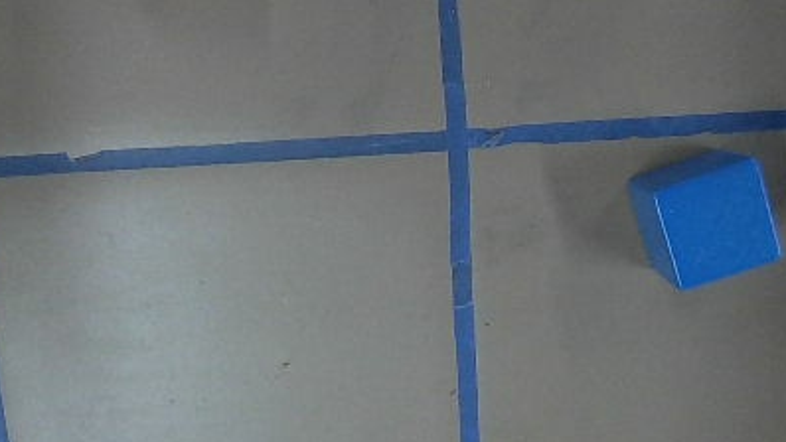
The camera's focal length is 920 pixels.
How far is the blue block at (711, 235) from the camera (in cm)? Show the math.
Real size ~ 5.8 cm
Opposite edges: (688, 160), (725, 277)
Size in pixels = sqrt((725 - 688)**2 + (277 - 160)**2) = 123 px
Distance from the camera = focal length * real size / size in pixels = 920 * 5.8 / 123 = 43.4 cm
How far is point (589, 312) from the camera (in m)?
0.474
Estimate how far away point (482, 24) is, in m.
0.439
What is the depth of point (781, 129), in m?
0.453
